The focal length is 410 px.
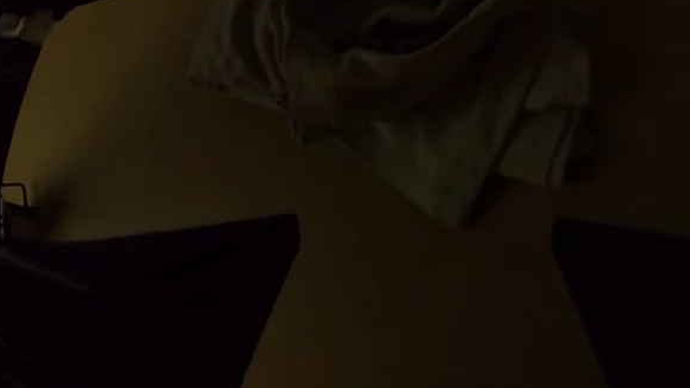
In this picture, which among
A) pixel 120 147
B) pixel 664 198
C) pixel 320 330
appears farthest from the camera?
pixel 120 147

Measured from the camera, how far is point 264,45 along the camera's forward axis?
0.908 ft

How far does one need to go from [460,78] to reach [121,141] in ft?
1.250

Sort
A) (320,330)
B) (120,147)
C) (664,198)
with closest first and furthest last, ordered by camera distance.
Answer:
(664,198)
(320,330)
(120,147)

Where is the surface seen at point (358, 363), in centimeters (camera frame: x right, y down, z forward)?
(0.4, 11.9, 26.8)

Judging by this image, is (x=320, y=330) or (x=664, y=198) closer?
(x=664, y=198)

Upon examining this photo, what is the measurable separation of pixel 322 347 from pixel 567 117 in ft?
0.742

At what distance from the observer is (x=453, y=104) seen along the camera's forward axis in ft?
0.791

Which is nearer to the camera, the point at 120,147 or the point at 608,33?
the point at 608,33

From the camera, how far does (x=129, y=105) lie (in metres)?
0.423

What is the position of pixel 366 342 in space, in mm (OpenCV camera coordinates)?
(11, 103, 268)

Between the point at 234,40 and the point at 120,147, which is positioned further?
the point at 120,147

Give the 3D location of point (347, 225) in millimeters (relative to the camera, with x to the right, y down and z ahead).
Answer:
(1, 22, 285)

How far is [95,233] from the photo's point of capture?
420mm

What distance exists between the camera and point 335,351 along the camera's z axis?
27.6cm

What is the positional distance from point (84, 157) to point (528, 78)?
516mm

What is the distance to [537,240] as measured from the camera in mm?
230

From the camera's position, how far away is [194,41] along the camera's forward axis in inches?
15.32

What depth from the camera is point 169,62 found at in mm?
402

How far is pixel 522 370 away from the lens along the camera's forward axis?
0.729 ft

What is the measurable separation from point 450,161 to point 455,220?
0.126ft

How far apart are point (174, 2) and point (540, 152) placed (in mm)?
434

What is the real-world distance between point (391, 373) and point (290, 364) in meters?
0.079
